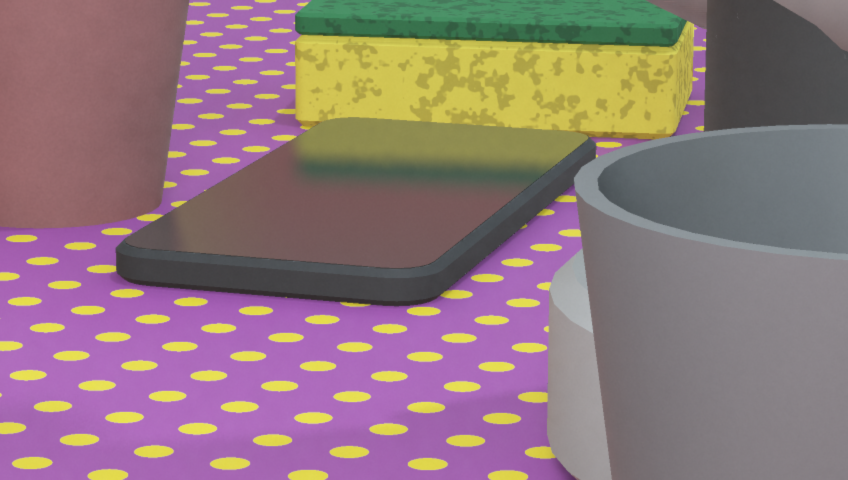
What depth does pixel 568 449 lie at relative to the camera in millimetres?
558

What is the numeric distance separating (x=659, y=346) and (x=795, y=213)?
0.200 feet

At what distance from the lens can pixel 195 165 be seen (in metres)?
0.815

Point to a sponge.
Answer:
[496, 64]

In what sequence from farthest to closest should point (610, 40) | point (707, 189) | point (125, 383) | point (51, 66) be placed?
point (610, 40) → point (51, 66) → point (125, 383) → point (707, 189)

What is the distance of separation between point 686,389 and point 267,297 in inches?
12.01

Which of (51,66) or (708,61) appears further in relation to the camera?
(51,66)

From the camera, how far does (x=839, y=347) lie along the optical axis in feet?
1.238

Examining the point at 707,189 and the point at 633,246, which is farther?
the point at 707,189

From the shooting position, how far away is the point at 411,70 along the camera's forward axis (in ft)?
2.797

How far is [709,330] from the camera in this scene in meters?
0.385

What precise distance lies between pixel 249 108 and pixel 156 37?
0.141 metres

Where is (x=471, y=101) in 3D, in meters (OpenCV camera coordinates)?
(0.013, -0.036, 0.852)

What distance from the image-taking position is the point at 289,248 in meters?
0.696

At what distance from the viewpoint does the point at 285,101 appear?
896 millimetres

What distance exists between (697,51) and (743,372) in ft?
1.956

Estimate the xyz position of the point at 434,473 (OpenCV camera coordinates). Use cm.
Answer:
(0.2, 4.1, 57.0)

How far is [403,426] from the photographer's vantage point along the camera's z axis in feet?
1.961
